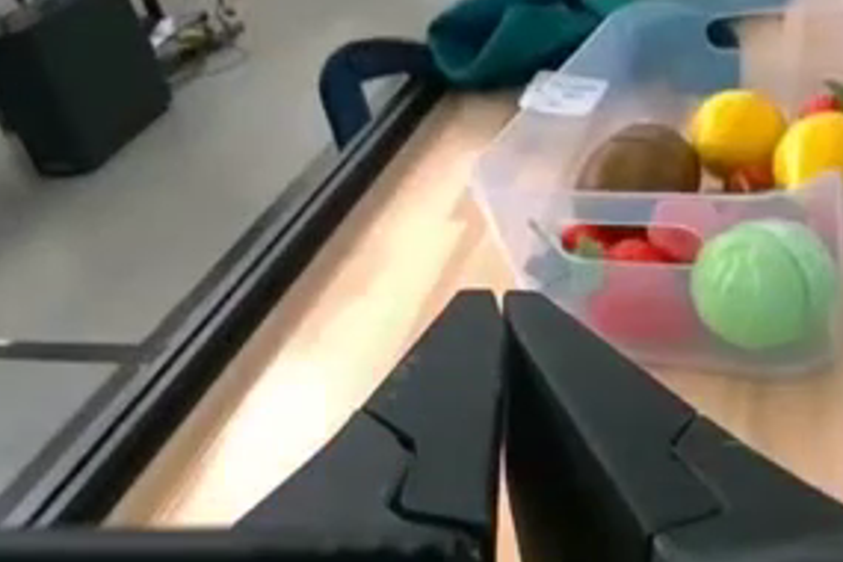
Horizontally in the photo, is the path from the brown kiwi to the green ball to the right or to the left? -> Right.
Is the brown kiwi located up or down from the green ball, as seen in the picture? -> Up.
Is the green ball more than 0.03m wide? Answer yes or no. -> Yes.
